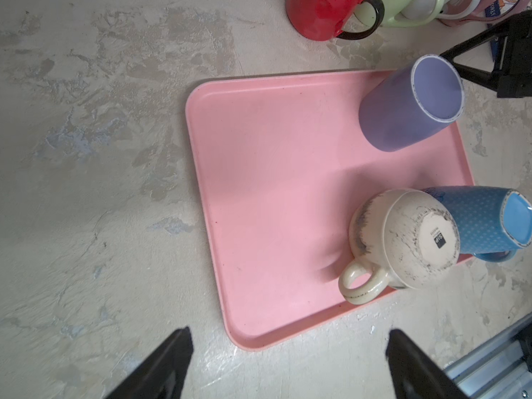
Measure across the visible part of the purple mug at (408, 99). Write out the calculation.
Real size ~ 7.9 cm
Endpoints: (393, 73), (429, 136)
Size in pixels = sqrt((429 - 393)**2 + (136 - 73)**2) = 73 px
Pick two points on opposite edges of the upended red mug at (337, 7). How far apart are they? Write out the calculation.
Real size ~ 11.9 cm
Endpoints: (285, 7), (383, 7)
Size in pixels = 383 - 285 = 98 px
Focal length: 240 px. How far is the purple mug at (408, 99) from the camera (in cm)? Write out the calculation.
Distance from the camera = focal length * real size / size in pixels = 240 * 7.9 / 73 = 26.0 cm
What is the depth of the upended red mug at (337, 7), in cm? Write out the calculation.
Distance from the camera = focal length * real size / size in pixels = 240 * 11.9 / 98 = 29.1 cm
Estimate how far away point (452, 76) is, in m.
0.271
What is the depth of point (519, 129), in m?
0.431
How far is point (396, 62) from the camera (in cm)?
36.8
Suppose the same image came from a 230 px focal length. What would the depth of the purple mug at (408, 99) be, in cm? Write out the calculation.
Distance from the camera = focal length * real size / size in pixels = 230 * 7.9 / 73 = 24.9 cm
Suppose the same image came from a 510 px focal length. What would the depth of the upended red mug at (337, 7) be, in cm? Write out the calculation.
Distance from the camera = focal length * real size / size in pixels = 510 * 11.9 / 98 = 61.9 cm
